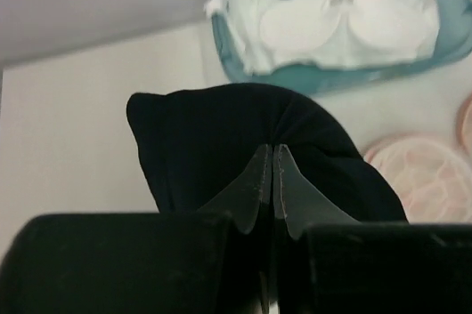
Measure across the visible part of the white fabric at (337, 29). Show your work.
Actual span ≈ 31.9 cm
Edge pixels: (230, 29), (438, 29)
Span in pixels = 438 - 230 = 208 px
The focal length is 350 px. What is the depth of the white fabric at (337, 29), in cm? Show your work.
Depth = focal length · actual span / span in pixels = 350 · 31.9 / 208 = 53.7 cm
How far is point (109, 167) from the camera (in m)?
0.497
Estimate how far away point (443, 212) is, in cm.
44.6
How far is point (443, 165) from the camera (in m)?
0.462
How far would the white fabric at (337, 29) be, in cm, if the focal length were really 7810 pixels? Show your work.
Depth = focal length · actual span / span in pixels = 7810 · 31.9 / 208 = 1197.8 cm
